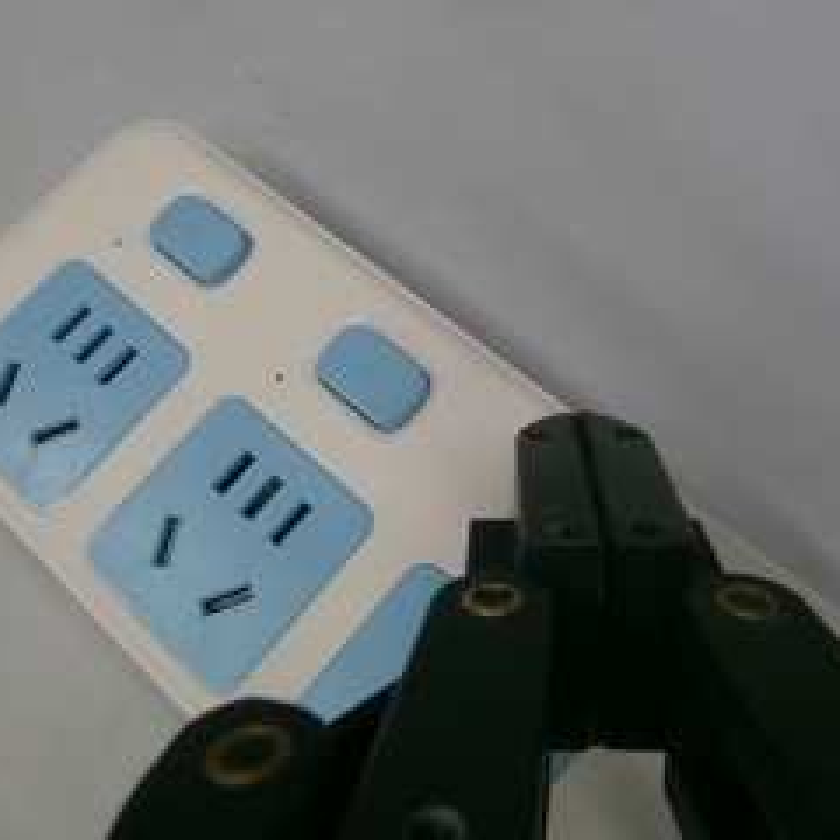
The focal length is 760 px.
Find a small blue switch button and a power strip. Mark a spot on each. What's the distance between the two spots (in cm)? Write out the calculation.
Small blue switch button: pixel (369, 372), depth: about 11.8 cm
Power strip: pixel (218, 414), depth: about 11.9 cm
Gap in the image plane: about 2.5 cm
Depth gap = 11.9 - 11.8 = 0.1 cm
Distance = sqrt(gap in the image plane^2 + depth gap^2) = sqrt(2.5^2 + 0.1^2) = 2.5 cm
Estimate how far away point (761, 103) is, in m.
0.161
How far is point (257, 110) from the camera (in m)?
0.174
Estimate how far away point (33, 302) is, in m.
0.130
